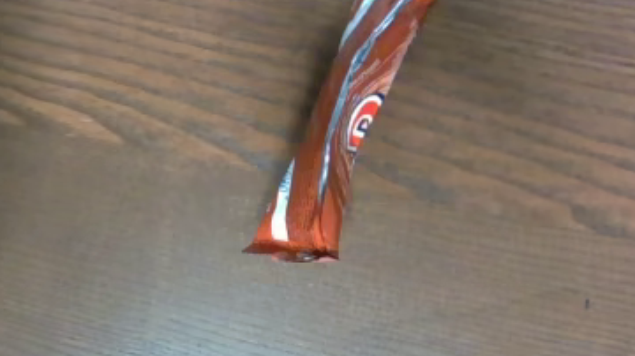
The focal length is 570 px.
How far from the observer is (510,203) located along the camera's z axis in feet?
1.042

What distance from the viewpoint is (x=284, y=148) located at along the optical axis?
0.319 m

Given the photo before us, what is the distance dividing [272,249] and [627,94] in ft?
0.670

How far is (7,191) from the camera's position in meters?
0.311

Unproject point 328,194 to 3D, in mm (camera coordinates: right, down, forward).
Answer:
(4, 8, 272)

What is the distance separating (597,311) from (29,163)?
318 mm

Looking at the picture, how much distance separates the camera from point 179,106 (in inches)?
12.62

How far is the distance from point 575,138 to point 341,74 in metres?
0.129

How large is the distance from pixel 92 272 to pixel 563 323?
252mm

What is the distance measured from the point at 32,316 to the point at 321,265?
6.53 inches

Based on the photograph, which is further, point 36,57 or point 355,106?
point 36,57

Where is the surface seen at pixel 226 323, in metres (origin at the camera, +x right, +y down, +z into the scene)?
(-0.050, 0.079, 0.305)

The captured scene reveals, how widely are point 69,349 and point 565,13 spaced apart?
32.7 centimetres

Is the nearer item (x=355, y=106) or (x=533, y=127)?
(x=355, y=106)

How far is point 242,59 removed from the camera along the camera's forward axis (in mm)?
325

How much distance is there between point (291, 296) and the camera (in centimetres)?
30.8

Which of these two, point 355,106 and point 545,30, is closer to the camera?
point 355,106

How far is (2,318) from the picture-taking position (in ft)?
0.987

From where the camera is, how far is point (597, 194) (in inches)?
12.57

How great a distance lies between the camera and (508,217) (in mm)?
316

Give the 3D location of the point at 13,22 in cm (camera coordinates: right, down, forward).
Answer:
(-18.3, -9.4, 32.6)
